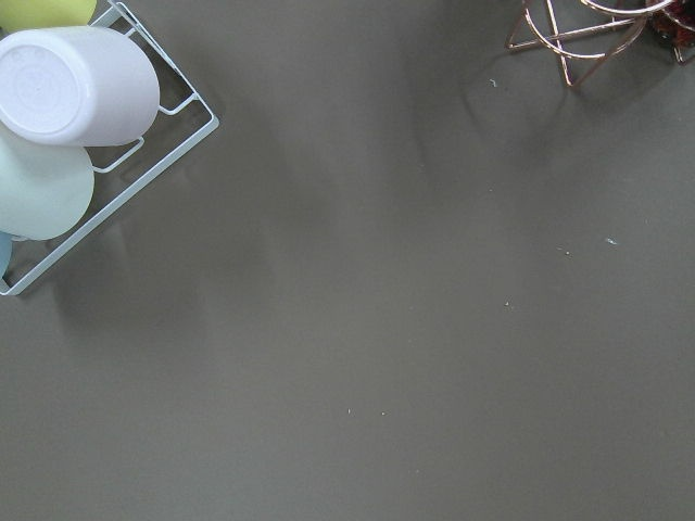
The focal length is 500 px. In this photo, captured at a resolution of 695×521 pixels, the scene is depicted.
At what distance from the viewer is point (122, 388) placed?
1.369 feet

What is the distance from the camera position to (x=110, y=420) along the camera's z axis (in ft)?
1.368

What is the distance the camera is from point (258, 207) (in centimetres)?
41.5

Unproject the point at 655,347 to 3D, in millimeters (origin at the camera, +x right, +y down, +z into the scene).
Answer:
(239, 66, 390)

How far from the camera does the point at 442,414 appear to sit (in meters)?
0.399

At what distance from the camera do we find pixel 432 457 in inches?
15.70

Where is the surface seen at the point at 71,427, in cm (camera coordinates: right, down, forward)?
(-23.0, 13.7, 41.9)

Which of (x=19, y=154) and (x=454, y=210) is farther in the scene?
(x=454, y=210)

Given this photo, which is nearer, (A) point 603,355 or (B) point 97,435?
(A) point 603,355

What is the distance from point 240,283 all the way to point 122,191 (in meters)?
0.127

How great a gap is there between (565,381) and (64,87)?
390mm

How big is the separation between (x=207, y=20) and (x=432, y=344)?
1.075ft

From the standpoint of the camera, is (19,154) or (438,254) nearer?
(19,154)

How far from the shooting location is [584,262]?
39.6 centimetres

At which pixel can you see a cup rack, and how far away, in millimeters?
(167, 167), 422 millimeters

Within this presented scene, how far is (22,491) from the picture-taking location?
42.0 centimetres

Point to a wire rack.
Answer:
(585, 45)

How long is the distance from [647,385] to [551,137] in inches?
8.19

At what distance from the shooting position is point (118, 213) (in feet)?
1.388
